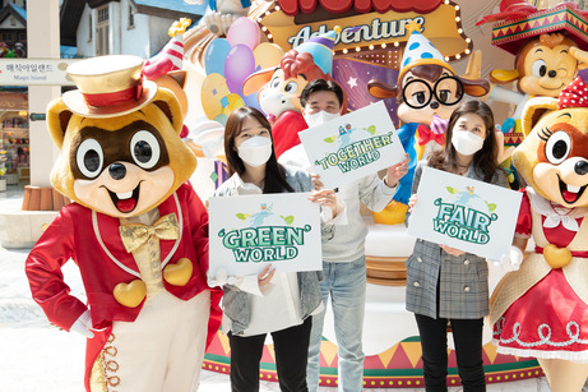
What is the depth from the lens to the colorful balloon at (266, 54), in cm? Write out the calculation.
Edge pixels: (252, 52), (284, 52)
Actual span across the view ≈ 25.6 cm
Span in the image = 284 − 252 = 32 px
Focal length ≈ 550 px
Distance from the camera = focal length × actual span ÷ span in the image = 550 × 25.6 ÷ 32 = 440.0 cm
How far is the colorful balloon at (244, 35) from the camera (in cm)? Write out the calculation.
Edge pixels: (226, 33), (261, 33)
Actual span across the view ≈ 30.2 cm
Span in the image = 261 − 226 = 35 px
Distance from the camera = focal length × actual span ÷ span in the image = 550 × 30.2 ÷ 35 = 474.6 cm
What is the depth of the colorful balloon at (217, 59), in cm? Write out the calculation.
Edge pixels: (218, 38), (209, 74)
Actual span across the view ≈ 32.5 cm
Span in the image = √((218 − 209)² + (74 − 38)²) = 37 px
Distance from the camera = focal length × actual span ÷ span in the image = 550 × 32.5 ÷ 37 = 483.1 cm
